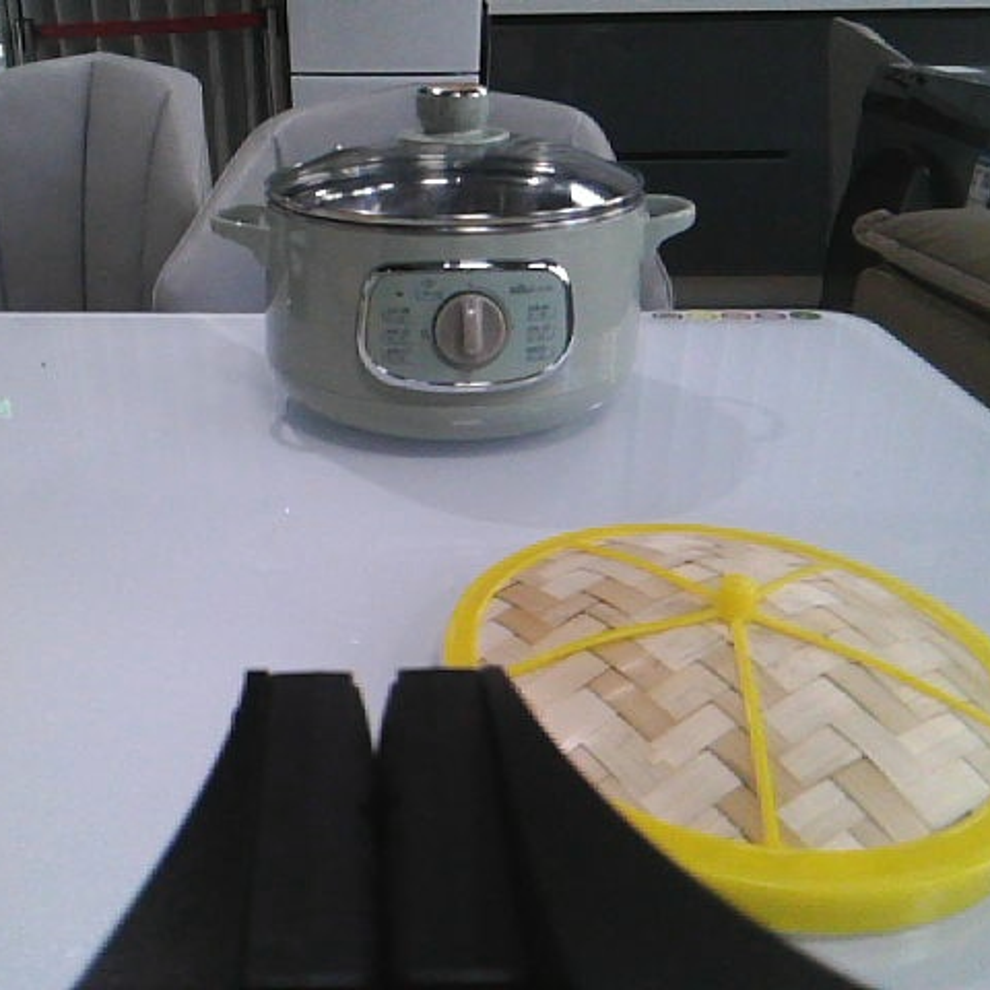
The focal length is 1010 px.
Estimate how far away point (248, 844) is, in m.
0.086
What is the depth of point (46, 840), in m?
0.343
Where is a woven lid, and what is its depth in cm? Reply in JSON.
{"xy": [776, 706], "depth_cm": 34.8}
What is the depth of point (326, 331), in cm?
59.5
